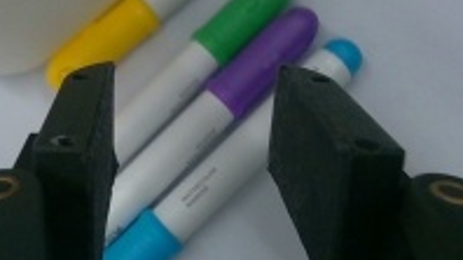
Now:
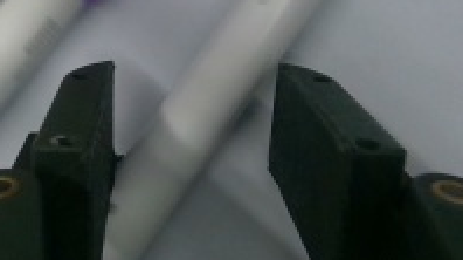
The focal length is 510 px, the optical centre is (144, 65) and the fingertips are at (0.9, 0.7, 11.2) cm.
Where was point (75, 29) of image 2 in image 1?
[229, 136]
